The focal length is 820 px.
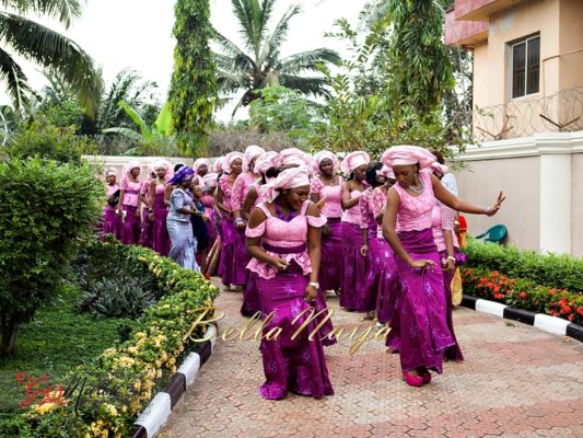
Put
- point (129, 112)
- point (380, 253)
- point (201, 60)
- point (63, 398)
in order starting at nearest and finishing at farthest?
point (63, 398), point (380, 253), point (201, 60), point (129, 112)

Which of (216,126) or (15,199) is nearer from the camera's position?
(15,199)

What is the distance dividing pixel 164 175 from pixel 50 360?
713cm

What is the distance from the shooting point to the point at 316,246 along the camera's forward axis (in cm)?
657

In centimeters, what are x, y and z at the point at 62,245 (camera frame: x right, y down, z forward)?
(-196, 23, 706)

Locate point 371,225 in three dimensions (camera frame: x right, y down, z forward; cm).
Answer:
(95, 7, 982)

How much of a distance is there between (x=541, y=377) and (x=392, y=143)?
6.71 meters

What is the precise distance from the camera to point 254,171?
34.7 ft

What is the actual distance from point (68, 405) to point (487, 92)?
15.2 meters

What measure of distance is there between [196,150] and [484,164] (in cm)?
1198

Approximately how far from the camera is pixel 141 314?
9227 millimetres

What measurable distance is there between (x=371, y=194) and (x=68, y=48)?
10.7 metres

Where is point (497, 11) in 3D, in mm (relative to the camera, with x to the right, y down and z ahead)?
(4341, -4376, 17427)

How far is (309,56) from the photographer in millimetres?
42505

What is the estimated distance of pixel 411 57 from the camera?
56.6 feet

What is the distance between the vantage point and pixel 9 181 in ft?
21.9

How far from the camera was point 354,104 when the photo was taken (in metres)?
13.8

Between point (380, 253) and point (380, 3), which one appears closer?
point (380, 253)

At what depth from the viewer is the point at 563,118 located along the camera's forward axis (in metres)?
15.1

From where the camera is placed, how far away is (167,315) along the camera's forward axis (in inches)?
290

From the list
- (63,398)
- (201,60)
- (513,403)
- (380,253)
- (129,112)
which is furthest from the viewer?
(129,112)

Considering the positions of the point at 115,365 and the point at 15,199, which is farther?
the point at 15,199

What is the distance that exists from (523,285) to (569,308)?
3.71 ft
